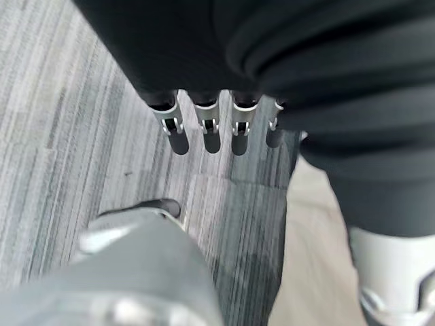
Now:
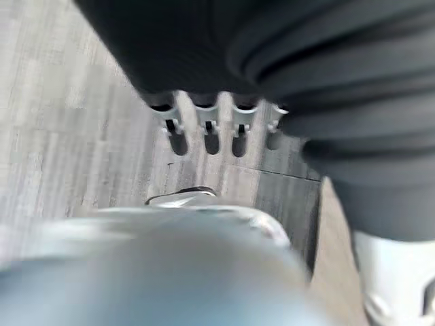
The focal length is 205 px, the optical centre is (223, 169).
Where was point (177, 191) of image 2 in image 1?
[134, 205]
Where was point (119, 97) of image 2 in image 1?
[69, 101]
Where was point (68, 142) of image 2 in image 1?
[5, 151]
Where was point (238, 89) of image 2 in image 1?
on the gripper
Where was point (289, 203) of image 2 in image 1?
[258, 212]
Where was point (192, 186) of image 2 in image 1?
[152, 198]
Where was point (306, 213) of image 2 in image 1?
[276, 222]
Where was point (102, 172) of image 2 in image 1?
[46, 185]
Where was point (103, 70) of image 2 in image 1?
[52, 72]
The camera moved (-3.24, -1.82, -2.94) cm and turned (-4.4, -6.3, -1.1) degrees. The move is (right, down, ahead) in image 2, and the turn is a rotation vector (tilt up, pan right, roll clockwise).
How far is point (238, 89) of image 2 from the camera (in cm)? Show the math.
Same point in image 1: it moves with the camera, so can't triangulate
Depth ≈ 8.5 cm
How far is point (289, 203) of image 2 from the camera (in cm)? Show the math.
Same point in image 1: (258, 212)
Lens distortion: small
Corrected for the turn = (258, 212) rotated by (4.4, 6.3, 1.1) degrees = (280, 198)
Parallax in x = 280 - 289 = -9 px, too small to triangulate
Depth ≈ 58.2 cm
